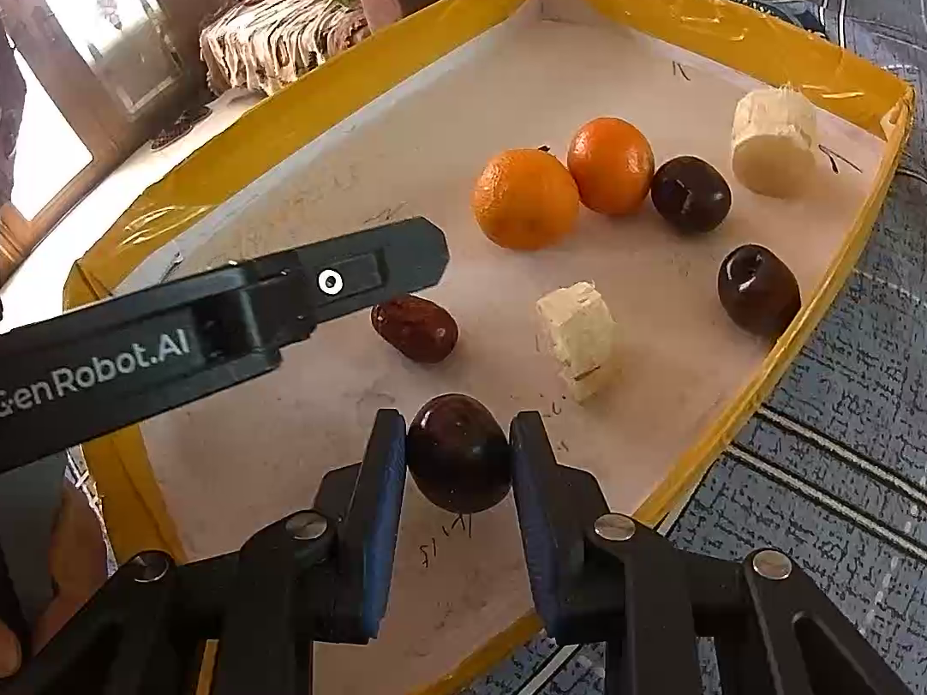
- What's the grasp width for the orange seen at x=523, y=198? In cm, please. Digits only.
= 3.6
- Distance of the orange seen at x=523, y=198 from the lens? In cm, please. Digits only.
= 16.9
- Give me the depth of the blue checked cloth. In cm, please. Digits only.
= 10.8
